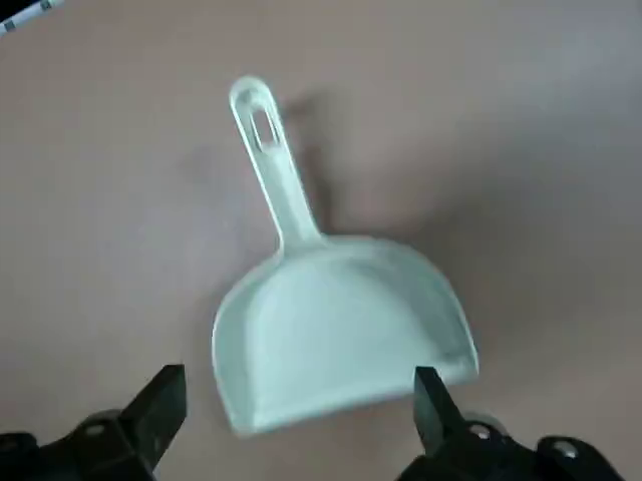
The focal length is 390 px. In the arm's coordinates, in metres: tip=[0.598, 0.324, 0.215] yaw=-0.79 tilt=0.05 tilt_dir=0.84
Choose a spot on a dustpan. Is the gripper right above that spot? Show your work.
Dustpan: at (341, 327)
Where the gripper would land: (318, 281)
Gap right in the image ≈ 0.021 m
Gap up in the image ≈ -0.045 m
Image right, in the arm's axes = (cos(yaw), sin(yaw)) = (cos(-0.79), sin(-0.79)) = (0.704, -0.710)
Image up, in the arm's axes = (-sin(yaw), cos(yaw)) = (0.710, 0.704)
Move = gap right × image right + gap up × image up = 0.021 × (0.704, -0.710) + (-0.045) × (0.710, 0.704) = (-0.017, -0.047) m
Target = tip + move = (0.598, 0.324) + (-0.017, -0.047) = (0.581, 0.277) m
Distance to move = √((-0.017)² + (-0.047)²) = 0.050 m
Lined up (within 0.02 m)? 0.050 ≥ 0.02, so no
